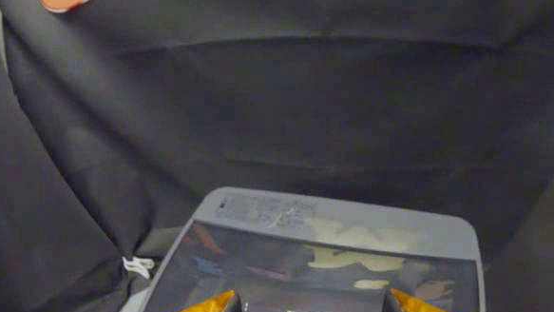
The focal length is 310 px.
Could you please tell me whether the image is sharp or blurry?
Somewhat blurry.

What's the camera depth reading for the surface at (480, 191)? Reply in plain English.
25.8 in.

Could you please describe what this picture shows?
A gripper with orange tips is positioned over a grey machine resembling a top-loading washing machine, with a dark see-through lid, set against a black cloth backdrop.

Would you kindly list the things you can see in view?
A grey appliance with a dark see-through lid, black fabric, a small white object, an orange object at the top edge, and two orange-and-black gripper tips.

